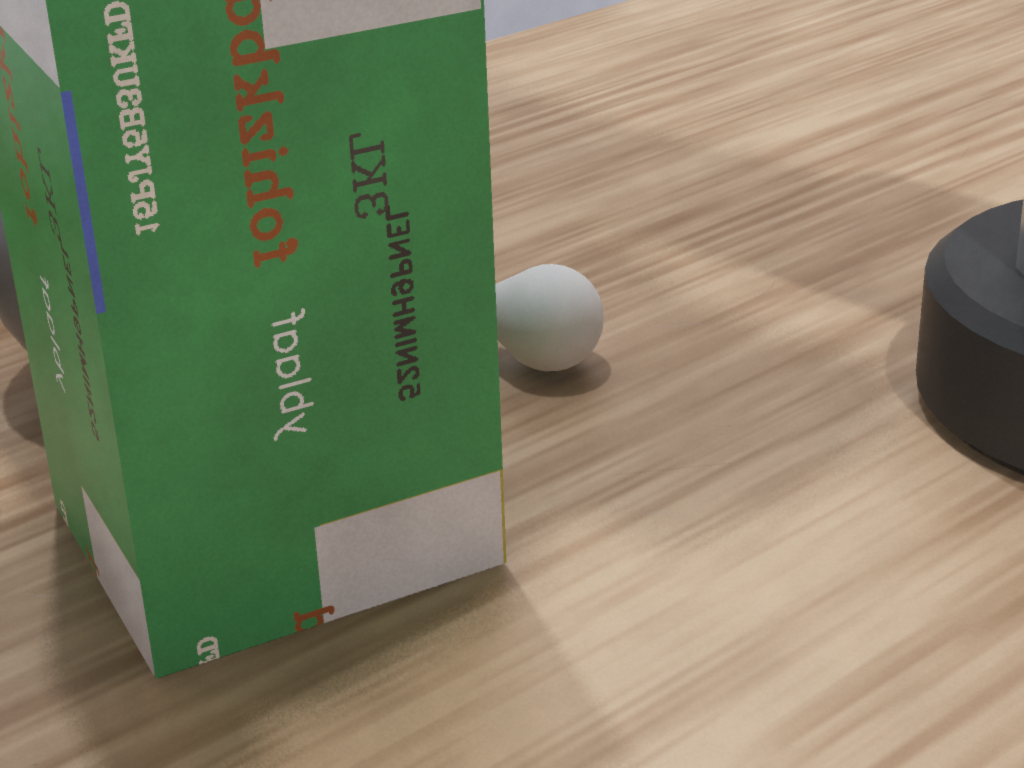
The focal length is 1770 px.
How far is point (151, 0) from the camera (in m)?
0.279
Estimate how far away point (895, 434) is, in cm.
40.6
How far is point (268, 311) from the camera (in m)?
0.313
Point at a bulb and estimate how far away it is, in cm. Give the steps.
Position in the image: (548, 317)
Edges: (548, 264), (552, 370)
Apparent span = sqrt((552 - 548)^2 + (370 - 264)^2) = 106 px
True span ≈ 2.6 cm
Depth = focal length * true span / apparent span = 1770 * 2.6 / 106 = 43.4 cm
